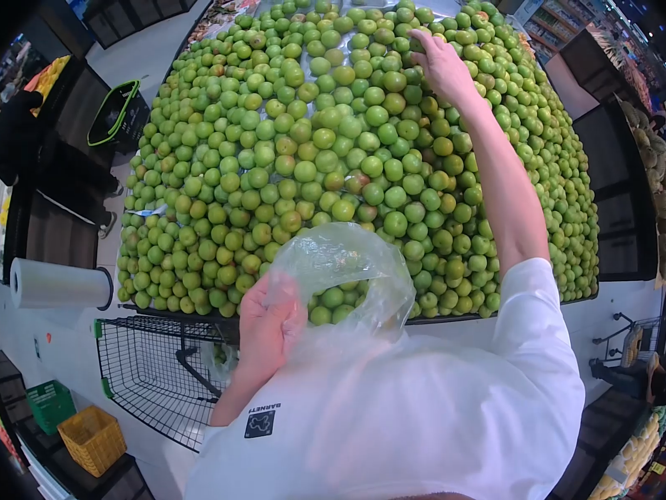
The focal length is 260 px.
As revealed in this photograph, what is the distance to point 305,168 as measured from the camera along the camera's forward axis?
420 millimetres

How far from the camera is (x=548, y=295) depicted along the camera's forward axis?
200 mm

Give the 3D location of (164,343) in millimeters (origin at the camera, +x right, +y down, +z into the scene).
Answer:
(-811, 433, 963)

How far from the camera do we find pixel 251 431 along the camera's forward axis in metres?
0.20

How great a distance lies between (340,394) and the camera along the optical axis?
0.23 meters

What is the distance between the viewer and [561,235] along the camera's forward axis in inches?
17.80

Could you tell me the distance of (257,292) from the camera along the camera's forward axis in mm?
276

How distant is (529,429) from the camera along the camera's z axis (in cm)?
12.1

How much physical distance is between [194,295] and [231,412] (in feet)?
0.82

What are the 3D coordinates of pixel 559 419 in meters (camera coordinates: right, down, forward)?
(0.186, 0.140, 0.110)

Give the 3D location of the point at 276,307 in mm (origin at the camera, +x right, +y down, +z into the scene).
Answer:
(-57, 57, 246)

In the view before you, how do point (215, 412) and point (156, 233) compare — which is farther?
point (156, 233)

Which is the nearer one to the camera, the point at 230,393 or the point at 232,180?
the point at 230,393

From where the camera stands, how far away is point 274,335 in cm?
25.1

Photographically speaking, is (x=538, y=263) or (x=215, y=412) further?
(x=215, y=412)

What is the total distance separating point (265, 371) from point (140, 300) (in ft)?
1.39

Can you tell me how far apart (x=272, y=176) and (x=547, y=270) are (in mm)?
461

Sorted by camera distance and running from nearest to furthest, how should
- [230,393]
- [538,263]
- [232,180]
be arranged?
[538,263]
[230,393]
[232,180]

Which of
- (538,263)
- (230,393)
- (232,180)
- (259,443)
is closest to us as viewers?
(259,443)

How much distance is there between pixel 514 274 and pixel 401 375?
0.18m

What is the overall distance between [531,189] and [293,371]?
0.39 metres

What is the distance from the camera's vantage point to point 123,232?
47.6cm

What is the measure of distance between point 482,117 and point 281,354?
1.320 feet
